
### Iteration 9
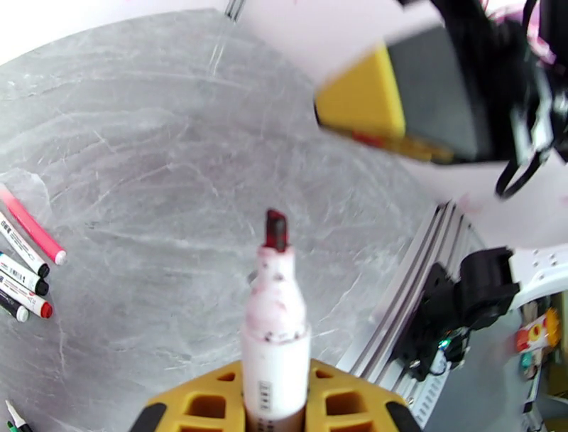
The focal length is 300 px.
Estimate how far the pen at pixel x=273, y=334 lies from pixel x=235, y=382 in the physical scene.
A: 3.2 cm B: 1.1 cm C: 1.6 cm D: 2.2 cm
A
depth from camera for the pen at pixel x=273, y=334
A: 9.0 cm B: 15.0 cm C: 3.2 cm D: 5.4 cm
D

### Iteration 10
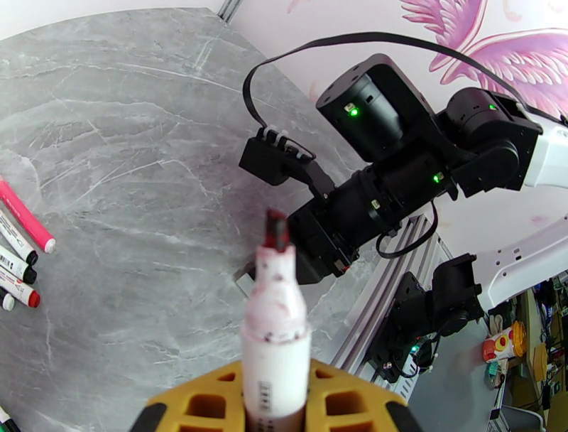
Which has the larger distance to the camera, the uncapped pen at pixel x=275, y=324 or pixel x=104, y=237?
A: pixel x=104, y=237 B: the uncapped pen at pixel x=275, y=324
A
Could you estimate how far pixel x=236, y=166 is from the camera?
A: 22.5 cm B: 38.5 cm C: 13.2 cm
B

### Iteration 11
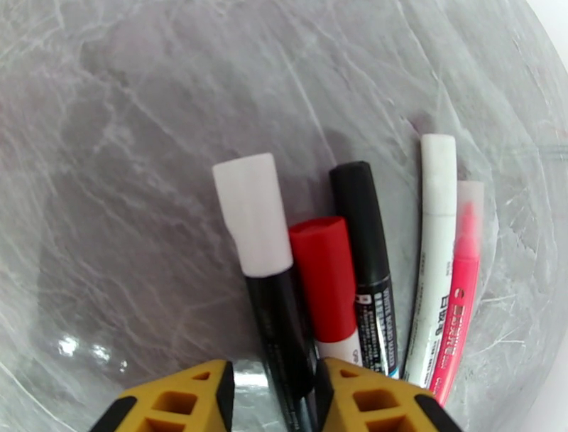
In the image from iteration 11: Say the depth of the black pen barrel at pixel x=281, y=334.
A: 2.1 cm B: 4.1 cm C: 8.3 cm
C

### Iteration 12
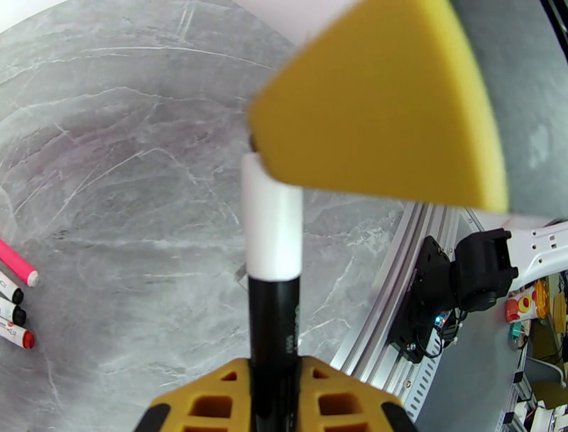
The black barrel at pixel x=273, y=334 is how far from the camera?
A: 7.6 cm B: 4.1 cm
A
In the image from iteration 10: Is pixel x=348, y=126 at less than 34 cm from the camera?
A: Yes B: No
A
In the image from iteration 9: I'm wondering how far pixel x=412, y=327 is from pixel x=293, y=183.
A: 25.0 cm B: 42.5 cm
A
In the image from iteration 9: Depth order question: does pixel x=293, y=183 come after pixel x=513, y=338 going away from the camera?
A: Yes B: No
B
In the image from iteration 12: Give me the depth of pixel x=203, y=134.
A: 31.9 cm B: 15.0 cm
A
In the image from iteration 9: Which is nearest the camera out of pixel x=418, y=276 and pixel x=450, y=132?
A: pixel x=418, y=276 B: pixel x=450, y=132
B
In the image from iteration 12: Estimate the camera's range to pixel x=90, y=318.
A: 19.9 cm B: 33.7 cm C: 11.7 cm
A
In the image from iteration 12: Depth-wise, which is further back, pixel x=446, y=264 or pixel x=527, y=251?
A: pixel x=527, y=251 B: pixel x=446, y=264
B
